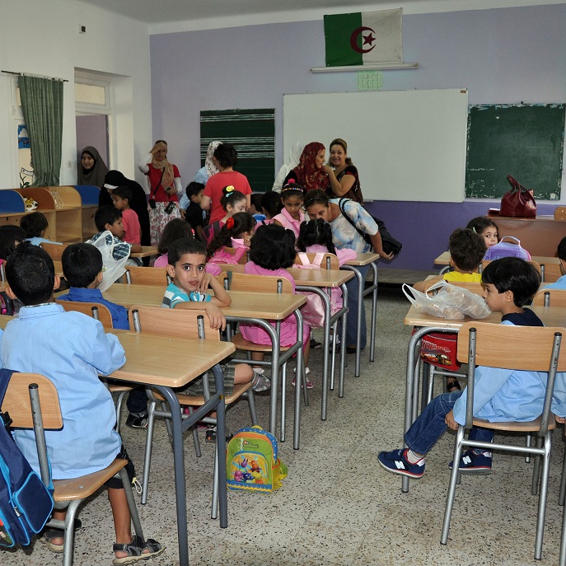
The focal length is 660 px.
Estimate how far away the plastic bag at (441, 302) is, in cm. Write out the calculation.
Edges: (402, 289), (490, 310)
Real span ≈ 35.8 cm
Span in the image = √((490 - 402)² + (310 - 289)²) = 90 px
Distance = focal length × real span / span in the image = 660 × 35.8 / 90 = 262.5 cm
